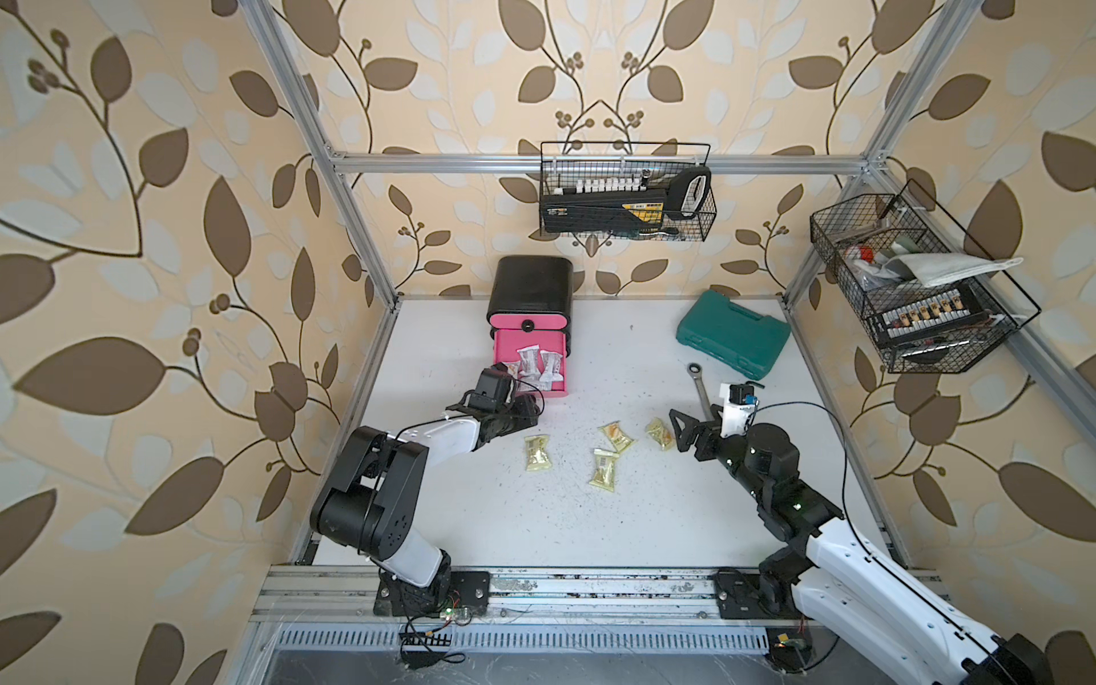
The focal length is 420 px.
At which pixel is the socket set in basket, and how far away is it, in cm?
(960, 306), 65.9 cm
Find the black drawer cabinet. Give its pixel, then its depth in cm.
(537, 292), 101.3 cm
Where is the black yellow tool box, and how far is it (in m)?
(623, 210), 0.840 m
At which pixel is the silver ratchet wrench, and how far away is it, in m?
(694, 369), 1.064 m
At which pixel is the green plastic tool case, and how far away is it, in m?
(750, 340), 1.092 m
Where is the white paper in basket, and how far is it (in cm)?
(937, 268), 63.8 cm
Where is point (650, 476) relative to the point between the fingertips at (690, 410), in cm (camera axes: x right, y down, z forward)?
-5.9, 15.5, 8.8
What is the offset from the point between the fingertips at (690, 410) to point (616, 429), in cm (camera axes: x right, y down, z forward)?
-12.6, 6.6, 13.8
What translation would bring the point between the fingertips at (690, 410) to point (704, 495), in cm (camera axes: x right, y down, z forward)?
4.7, 18.5, 6.1
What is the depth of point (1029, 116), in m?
0.625
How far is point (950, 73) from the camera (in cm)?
75.6
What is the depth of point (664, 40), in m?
0.771
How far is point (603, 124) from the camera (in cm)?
88.2
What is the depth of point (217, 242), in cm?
65.3
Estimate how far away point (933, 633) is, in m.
0.443
